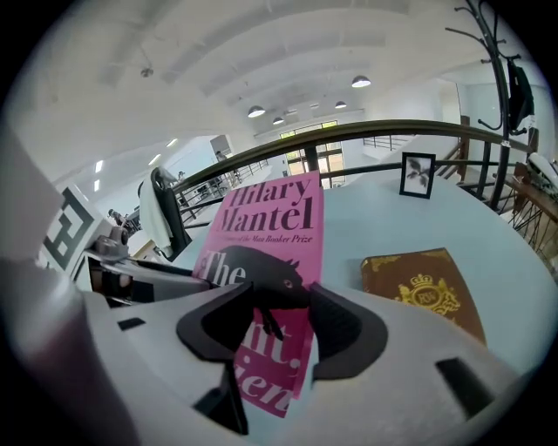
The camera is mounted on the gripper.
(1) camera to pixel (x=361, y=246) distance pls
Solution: 26.6 cm.
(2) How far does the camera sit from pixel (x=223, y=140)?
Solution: 493.2 cm.
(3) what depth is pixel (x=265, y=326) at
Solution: 10.1 cm.
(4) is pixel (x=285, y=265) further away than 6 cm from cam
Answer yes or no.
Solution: Yes.
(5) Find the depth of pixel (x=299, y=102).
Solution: 473.2 cm.
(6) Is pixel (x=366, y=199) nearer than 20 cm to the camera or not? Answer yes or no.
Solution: No.
